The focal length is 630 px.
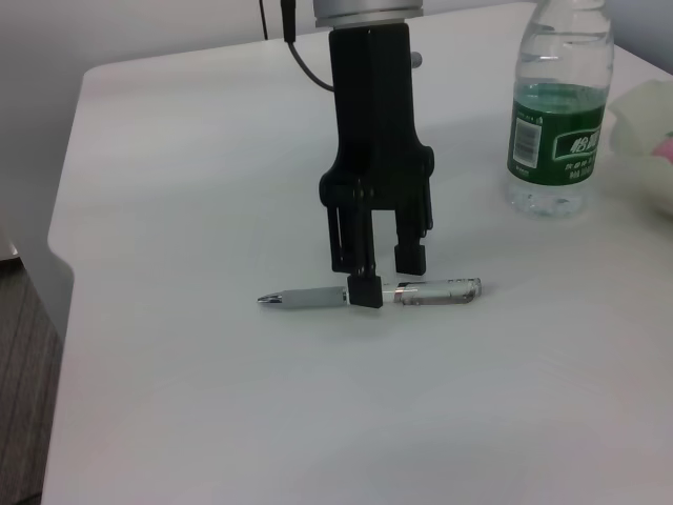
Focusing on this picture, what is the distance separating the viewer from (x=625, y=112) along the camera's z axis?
466 millimetres

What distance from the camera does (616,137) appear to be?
17.48 inches

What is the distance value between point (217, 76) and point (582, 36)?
45.0 centimetres

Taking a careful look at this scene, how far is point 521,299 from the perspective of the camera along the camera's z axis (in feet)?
1.276

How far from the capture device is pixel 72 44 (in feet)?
2.457

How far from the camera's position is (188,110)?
650 millimetres

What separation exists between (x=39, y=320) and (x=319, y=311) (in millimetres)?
1407

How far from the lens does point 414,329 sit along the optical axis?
14.69 inches

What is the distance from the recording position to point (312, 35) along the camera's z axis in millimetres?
815

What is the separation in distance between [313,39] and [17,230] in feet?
1.535

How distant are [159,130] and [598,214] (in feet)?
1.325

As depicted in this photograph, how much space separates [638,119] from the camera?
18.46 inches

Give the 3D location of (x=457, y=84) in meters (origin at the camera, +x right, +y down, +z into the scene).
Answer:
(0.118, -0.176, 0.661)

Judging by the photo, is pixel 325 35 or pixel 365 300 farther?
pixel 325 35

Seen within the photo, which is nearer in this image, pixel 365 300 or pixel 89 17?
pixel 365 300

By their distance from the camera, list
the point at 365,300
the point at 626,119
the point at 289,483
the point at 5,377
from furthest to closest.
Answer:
the point at 5,377, the point at 626,119, the point at 365,300, the point at 289,483

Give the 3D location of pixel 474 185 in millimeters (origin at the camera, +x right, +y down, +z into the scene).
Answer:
(102, -54, 498)

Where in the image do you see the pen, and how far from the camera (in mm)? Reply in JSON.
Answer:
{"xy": [407, 295], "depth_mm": 389}
